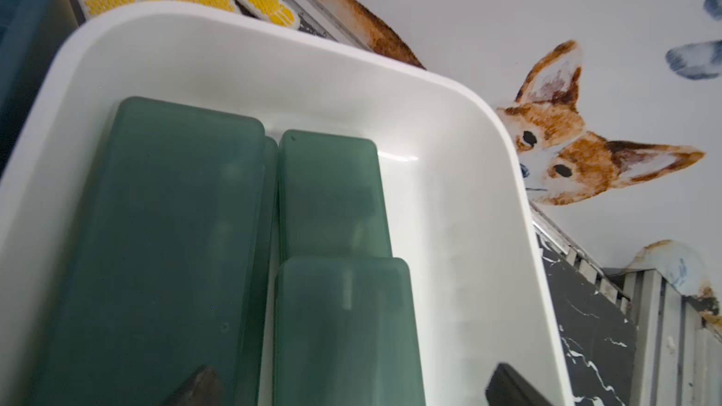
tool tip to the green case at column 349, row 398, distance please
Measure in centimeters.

4.8

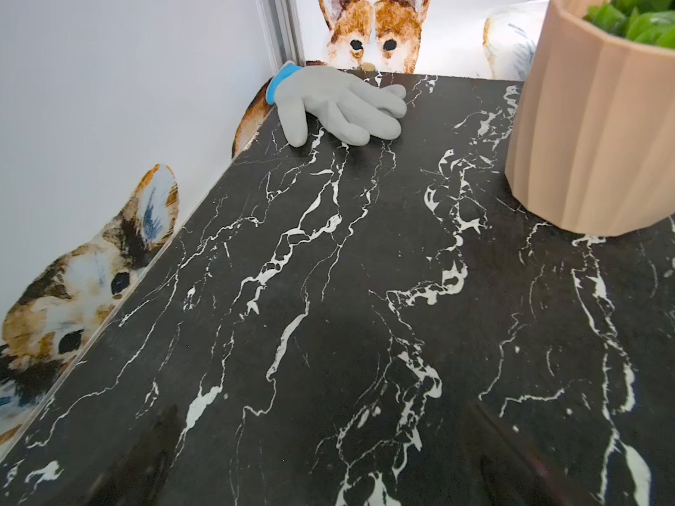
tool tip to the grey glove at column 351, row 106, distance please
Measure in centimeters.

28.7

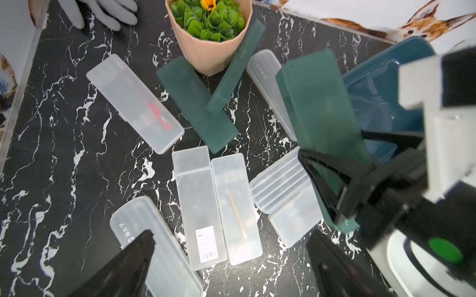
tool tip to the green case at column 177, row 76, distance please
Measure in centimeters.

31.9

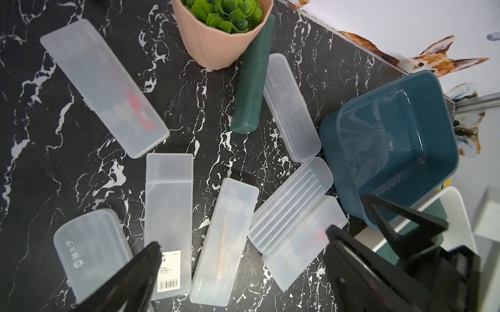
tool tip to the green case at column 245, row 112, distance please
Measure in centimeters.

21.5

